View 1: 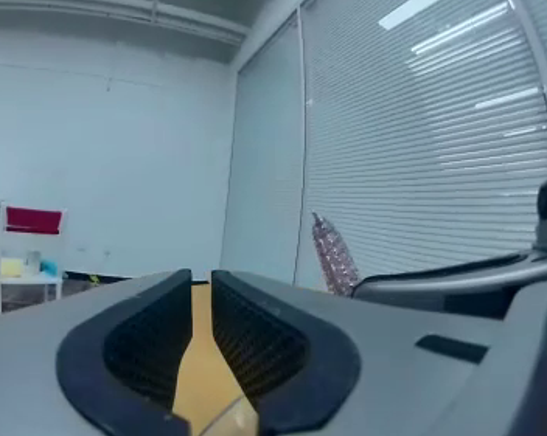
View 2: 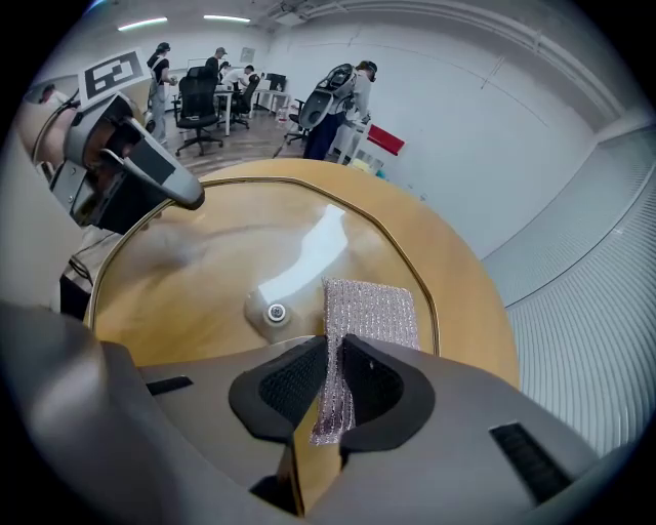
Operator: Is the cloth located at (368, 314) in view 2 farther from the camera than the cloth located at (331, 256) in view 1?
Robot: Nope.
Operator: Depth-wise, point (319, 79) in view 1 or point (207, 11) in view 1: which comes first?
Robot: Point (319, 79) in view 1.
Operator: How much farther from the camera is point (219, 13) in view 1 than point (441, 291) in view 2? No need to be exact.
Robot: 1.7 meters.
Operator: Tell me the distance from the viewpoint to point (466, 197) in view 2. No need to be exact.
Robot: ~1.5 meters.
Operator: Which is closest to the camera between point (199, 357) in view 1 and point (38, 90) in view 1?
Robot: Point (199, 357) in view 1.
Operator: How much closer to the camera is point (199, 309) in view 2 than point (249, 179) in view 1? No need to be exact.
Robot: 1.8 meters.
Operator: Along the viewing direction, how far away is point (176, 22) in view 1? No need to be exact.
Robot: ~1.6 meters.
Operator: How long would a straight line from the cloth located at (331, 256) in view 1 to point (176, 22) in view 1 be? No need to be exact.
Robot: ~2.6 meters.
